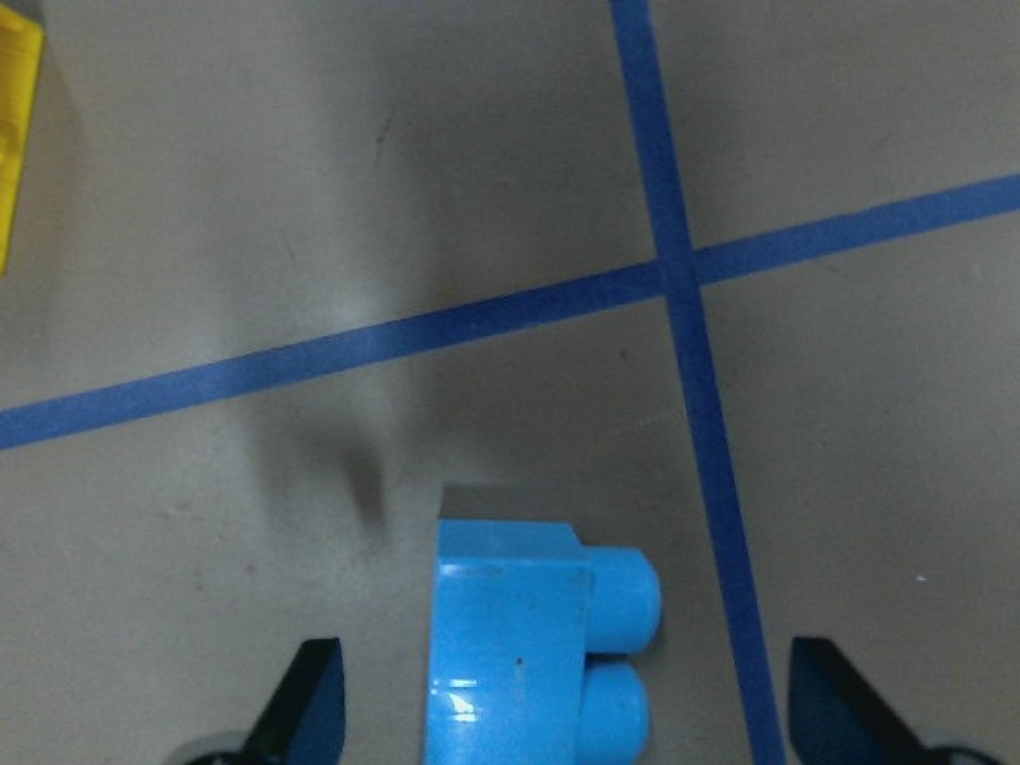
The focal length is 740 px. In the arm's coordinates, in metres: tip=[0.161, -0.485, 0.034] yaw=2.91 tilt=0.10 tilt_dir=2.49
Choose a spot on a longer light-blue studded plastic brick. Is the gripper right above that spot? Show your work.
Longer light-blue studded plastic brick: pixel (510, 654)
Spot straight below the gripper: (566, 633)
Offset right in the picture ~ -0.012 m
Offset up in the picture ~ -0.004 m
Picture right, in the arm's axes = (cos(yaw), sin(yaw)) = (cos(2.91), sin(2.91)) = (-0.973, 0.230)
Picture up, in the arm's axes = (-sin(yaw), cos(yaw)) = (-0.230, -0.973)
Move = offset right * picture right + offset up * picture up = -0.012 * (-0.973, 0.230) + (-0.004) * (-0.230, -0.973) = (0.013, 0.001) m
Goal = tip + move = (0.161, -0.485) + (0.013, 0.001) = (0.174, -0.484) m
Length of the move = sqrt(0.013**2 + 0.001**2) = 0.013 m
Lined up (within 0.02 m)? 0.013 < 0.02, so yes
